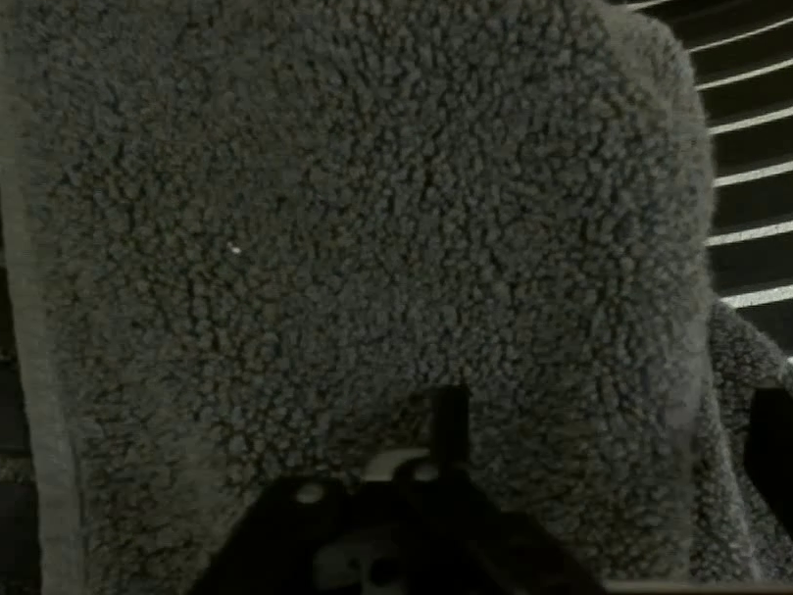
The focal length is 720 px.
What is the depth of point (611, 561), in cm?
15.1
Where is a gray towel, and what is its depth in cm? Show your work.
Position in the image: (348, 229)
Opposite edges: (16, 339), (707, 261)
Size in the image = √((707 - 16)² + (339 - 261)²) = 695 px
True size ≈ 15.7 cm
Depth = focal length · true size / size in the image = 720 · 15.7 / 695 = 16.3 cm
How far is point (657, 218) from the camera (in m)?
0.156
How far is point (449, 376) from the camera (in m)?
0.158
